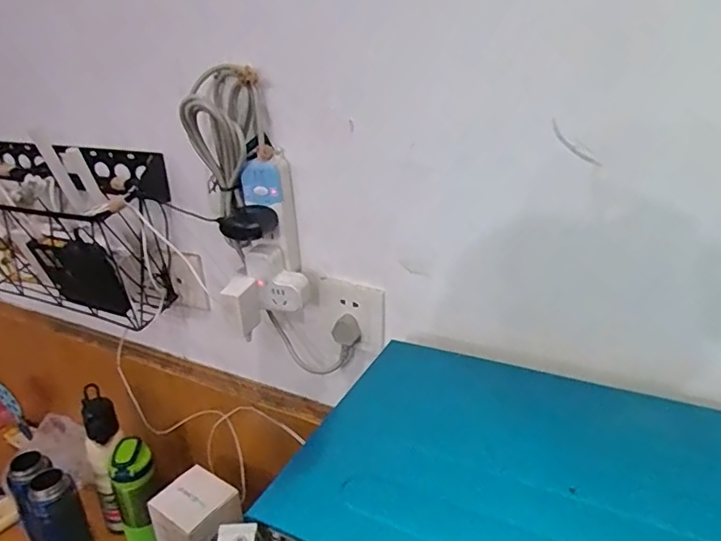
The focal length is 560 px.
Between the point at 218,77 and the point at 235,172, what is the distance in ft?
0.359

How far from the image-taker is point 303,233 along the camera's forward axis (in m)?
0.664

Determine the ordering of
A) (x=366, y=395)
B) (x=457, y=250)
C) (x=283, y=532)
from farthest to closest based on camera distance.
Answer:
(x=457, y=250) → (x=366, y=395) → (x=283, y=532)

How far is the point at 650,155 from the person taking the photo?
0.484m

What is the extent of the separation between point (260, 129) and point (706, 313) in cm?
46.3

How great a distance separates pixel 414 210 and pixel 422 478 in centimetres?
28.6

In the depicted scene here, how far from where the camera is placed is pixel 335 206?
0.647 metres

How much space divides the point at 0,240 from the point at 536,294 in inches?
30.83

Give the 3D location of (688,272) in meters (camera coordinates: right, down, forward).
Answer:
(0.275, 0.002, 0.497)

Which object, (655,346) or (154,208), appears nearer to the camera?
(655,346)

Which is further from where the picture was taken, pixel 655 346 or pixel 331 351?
pixel 331 351

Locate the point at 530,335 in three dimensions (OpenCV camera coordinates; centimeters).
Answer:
(16.6, 6.4, 56.8)

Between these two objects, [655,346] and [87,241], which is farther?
[87,241]

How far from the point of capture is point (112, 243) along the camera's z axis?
735 mm

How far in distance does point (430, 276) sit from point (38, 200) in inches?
22.73

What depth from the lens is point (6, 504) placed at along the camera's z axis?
37.95 inches

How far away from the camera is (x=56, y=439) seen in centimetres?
110.8

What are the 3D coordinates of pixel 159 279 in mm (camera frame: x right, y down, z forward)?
(-282, 12, 762)

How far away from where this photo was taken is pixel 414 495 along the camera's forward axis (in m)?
0.417

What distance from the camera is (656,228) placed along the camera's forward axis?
0.497 meters

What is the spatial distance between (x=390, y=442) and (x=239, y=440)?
447mm

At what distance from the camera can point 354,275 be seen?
65.4cm

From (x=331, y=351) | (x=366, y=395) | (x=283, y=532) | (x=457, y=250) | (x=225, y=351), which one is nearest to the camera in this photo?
(x=283, y=532)
